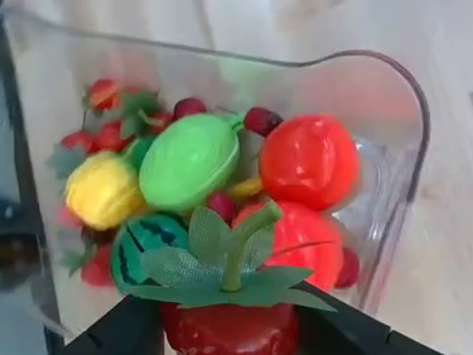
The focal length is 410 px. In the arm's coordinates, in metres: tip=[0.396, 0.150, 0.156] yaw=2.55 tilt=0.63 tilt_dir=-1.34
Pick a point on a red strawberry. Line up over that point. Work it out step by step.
Red strawberry: at (228, 340)
Going straight down, the gripper lands at: (235, 294)
Offset right in the image ≈ 0.007 m
Offset up in the image ≈ -0.007 m
Image right, in the arm's axes = (cos(yaw), sin(yaw)) = (cos(2.55), sin(2.55)) = (-0.830, 0.558)
Image up, in the arm's axes = (-sin(yaw), cos(yaw)) = (-0.558, -0.830)
Move = offset right × image right + offset up × image up = 0.007 × (-0.830, 0.558) + (-0.007) × (-0.558, -0.830) = (-0.002, 0.010) m
Target = tip + move = (0.396, 0.150) + (-0.002, 0.010) = (0.394, 0.160) m
Length of the move = √((-0.002)² + 0.010²) = 0.010 m
Already lined up (within 0.02 m)? 0.010 < 0.02, so yes
